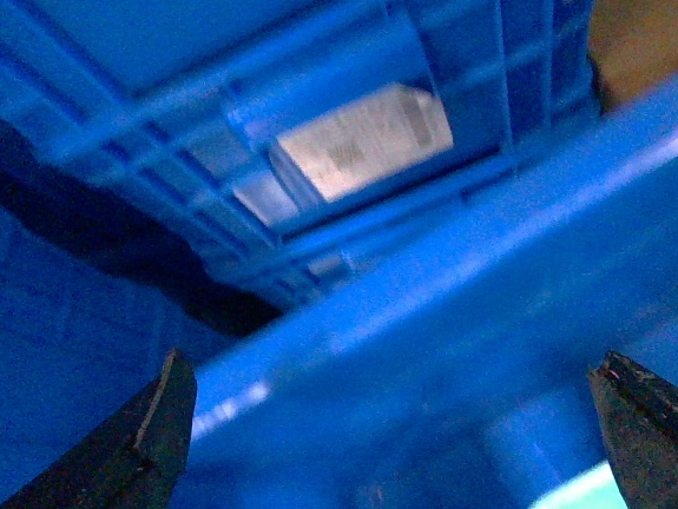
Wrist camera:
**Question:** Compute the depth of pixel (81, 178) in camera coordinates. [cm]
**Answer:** 26.3 centimetres

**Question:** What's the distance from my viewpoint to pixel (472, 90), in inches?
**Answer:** 10.5 inches

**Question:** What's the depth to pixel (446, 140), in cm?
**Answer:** 29.3 centimetres

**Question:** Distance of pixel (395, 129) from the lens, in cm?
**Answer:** 27.2 centimetres

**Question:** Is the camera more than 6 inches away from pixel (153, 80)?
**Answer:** yes

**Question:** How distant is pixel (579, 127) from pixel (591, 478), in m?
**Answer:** 0.246 metres

